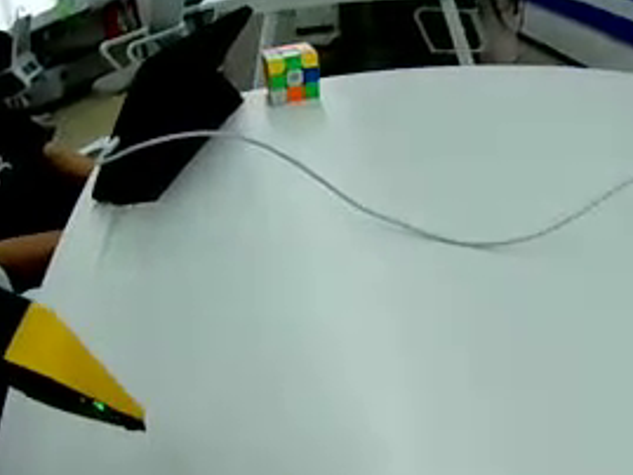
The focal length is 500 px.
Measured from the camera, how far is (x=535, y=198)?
338 millimetres

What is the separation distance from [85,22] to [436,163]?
402.2 centimetres

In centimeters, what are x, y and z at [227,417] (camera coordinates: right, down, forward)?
(-4.3, 8.1, 21.8)

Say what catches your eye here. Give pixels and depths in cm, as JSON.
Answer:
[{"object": "black laptop", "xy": [172, 92], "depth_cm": 43.3}, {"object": "colour cube", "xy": [295, 69], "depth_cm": 53.6}]

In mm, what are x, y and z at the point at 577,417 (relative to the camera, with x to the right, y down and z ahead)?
(117, 77, 189)

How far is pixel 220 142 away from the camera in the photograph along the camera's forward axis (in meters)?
0.478

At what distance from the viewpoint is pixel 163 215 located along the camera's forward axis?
37.9cm

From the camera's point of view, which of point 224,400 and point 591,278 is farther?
point 591,278

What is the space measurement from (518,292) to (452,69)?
16.95 inches

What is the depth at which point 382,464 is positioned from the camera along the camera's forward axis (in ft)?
0.612

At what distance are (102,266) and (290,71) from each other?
306mm

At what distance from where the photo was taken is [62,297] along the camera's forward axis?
1.044 ft

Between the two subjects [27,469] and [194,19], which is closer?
[27,469]

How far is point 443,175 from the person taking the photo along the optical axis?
1.226ft

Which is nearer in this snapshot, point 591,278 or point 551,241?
point 591,278

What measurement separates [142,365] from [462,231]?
209 millimetres

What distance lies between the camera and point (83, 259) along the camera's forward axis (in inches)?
13.83

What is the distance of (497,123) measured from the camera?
17.80 inches
